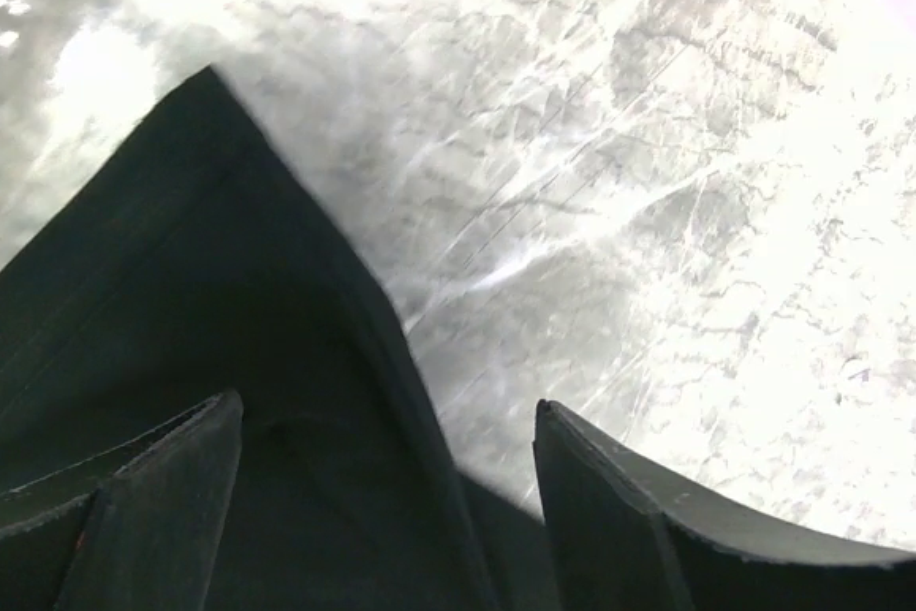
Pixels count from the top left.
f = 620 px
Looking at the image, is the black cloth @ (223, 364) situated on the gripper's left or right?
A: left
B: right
A
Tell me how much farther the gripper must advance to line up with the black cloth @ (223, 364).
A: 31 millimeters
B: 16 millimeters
B
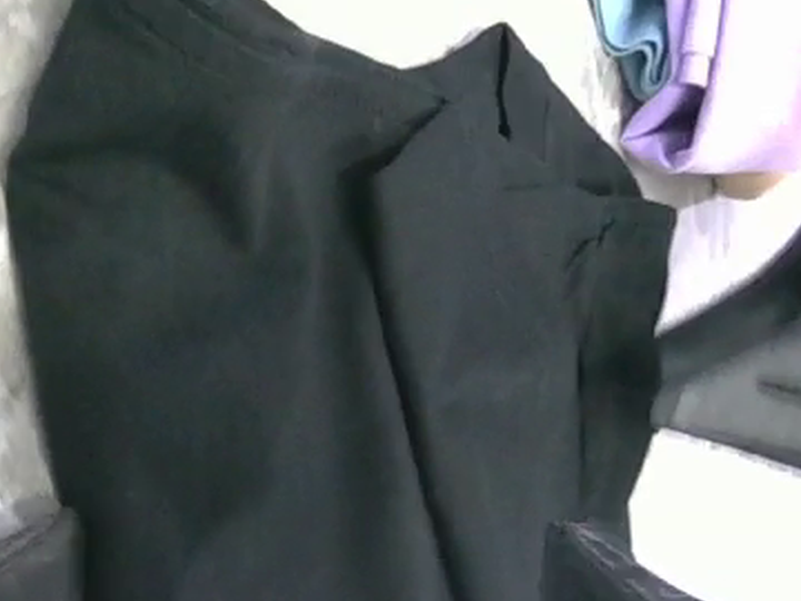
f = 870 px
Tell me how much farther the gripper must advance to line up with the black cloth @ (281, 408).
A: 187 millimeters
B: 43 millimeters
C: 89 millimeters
B
